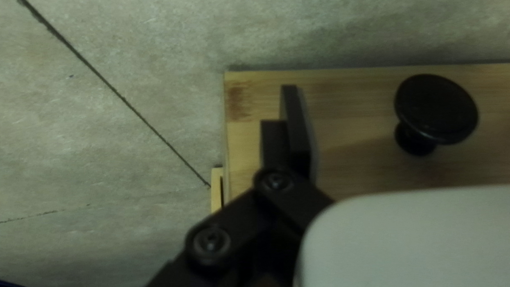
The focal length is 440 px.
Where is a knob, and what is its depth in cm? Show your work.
Position in the image: (436, 109)
Edges: (397, 115), (478, 112)
Apparent span = sqrt((478 - 397)**2 + (115 - 112)**2) = 81 px
True span ~ 3.0 cm
Distance from the camera = focal length * true span / apparent span = 440 * 3.0 / 81 = 16.3 cm
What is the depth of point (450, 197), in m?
0.080
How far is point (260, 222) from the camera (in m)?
0.101
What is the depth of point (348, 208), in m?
0.080
